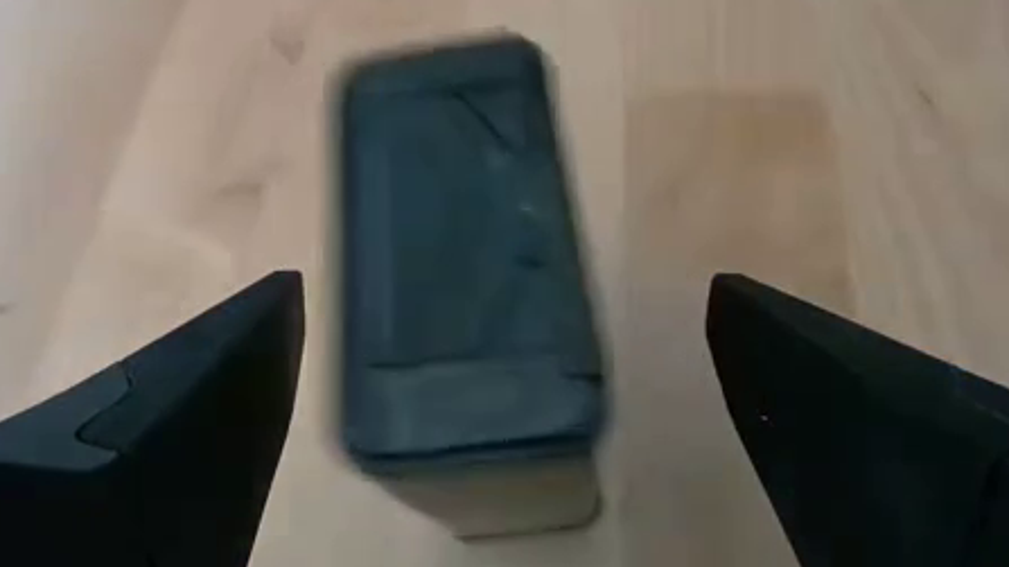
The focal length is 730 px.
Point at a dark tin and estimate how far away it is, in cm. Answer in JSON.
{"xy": [463, 256], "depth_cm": 8.5}
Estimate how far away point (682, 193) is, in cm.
17.3
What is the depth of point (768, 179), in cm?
17.1
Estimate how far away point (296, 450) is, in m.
0.157
